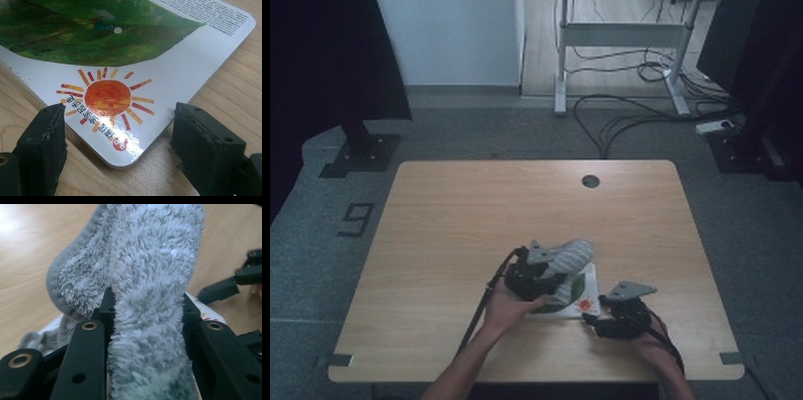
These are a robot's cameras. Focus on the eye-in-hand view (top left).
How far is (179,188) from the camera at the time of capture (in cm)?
10.1

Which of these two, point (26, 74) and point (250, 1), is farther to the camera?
point (250, 1)

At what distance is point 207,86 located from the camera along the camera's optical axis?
13.3 cm

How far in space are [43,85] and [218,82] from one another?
0.330 feet

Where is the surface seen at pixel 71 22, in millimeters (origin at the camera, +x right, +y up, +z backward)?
(-41, 52, -148)

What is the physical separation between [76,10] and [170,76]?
0.090 m

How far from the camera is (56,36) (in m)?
0.141

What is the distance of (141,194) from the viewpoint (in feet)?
0.324

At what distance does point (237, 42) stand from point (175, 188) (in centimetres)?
9.3

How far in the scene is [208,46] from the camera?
0.450ft

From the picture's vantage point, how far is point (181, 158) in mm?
88

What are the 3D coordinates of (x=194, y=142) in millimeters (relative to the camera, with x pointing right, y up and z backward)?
(21, -15, -78)

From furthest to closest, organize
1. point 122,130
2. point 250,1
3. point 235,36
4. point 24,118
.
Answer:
1. point 250,1
2. point 235,36
3. point 24,118
4. point 122,130

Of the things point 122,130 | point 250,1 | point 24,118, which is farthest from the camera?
point 250,1

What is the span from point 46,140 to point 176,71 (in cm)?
7.0

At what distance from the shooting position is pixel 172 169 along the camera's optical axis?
10.6cm

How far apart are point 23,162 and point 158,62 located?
0.078m

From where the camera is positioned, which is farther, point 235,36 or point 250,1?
point 250,1

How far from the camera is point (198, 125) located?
0.077 meters

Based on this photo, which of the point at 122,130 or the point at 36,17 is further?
the point at 36,17

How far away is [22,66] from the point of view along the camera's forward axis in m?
0.127

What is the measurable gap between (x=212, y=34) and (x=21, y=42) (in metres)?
0.119

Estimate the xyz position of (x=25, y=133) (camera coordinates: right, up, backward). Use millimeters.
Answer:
(-34, -12, -66)
